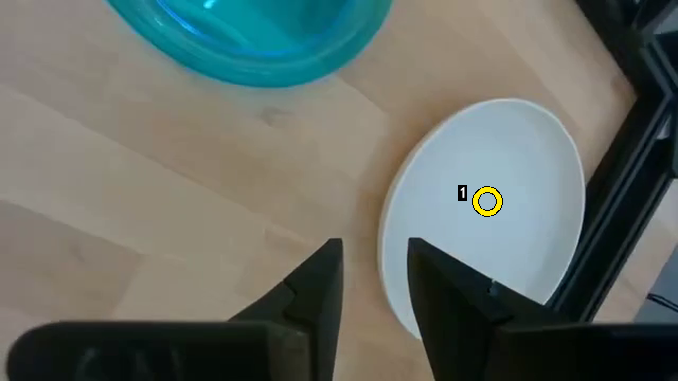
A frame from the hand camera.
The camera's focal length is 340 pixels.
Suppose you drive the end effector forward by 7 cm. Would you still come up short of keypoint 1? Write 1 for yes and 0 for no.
1

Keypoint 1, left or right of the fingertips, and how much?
right 10.8 cm

